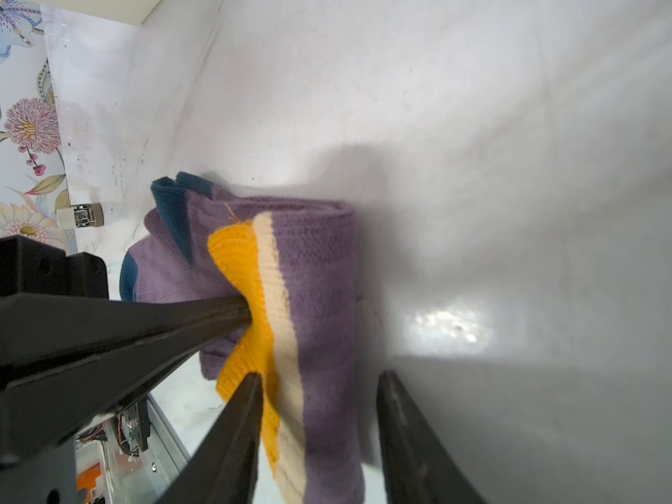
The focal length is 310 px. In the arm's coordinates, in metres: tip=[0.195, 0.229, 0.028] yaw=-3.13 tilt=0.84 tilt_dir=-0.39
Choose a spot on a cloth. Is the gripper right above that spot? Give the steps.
Cloth: pixel (275, 248)
Going straight down, the gripper lands at: (315, 390)
Offset right in the image ≈ -0.002 m
Offset up in the image ≈ 0.044 m
Image right, in the arm's axes = (cos(yaw), sin(yaw)) = (cos(-3.13), sin(-3.13)) = (-1.000, -0.012)
Image up, in the arm's axes = (-sin(yaw), cos(yaw)) = (0.012, -1.000)
Move = offset right * image right + offset up * image up = -0.002 * (-1.000, -0.012) + 0.044 * (0.012, -1.000) = (0.003, -0.044) m
New position = tip + move = (0.195, 0.229) + (0.003, -0.044) = (0.198, 0.185) m
Length of the move = sqrt(0.003^2 + (-0.044)^2) = 0.044 m
Lined up (within 0.02 m)? 0.044 >= 0.02, so no
